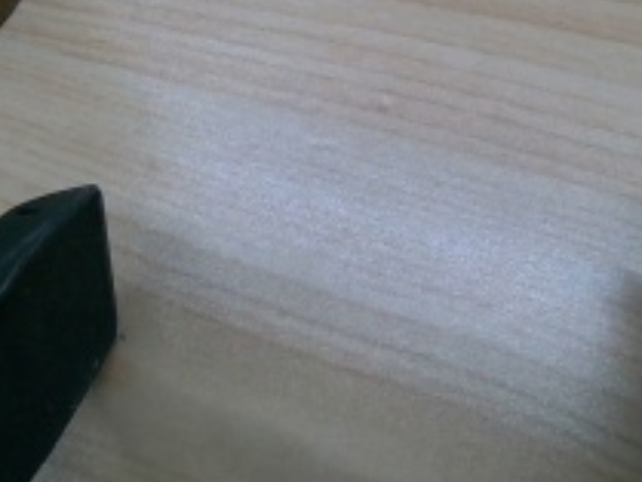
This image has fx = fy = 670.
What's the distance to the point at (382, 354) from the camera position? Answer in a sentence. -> In this image, the depth of the point at (382, 354) is roughly 3.9 in.
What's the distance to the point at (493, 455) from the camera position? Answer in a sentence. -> In this image, the depth of the point at (493, 455) is roughly 3.7 in.
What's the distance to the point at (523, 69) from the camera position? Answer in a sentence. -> In this image, the depth of the point at (523, 69) is roughly 4.6 in.
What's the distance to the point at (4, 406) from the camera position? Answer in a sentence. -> In this image, the depth of the point at (4, 406) is roughly 2.6 in.
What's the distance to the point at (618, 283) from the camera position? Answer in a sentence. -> In this image, the depth of the point at (618, 283) is roughly 4.0 in.
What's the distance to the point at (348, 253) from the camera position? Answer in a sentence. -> In this image, the depth of the point at (348, 253) is roughly 4.1 in.
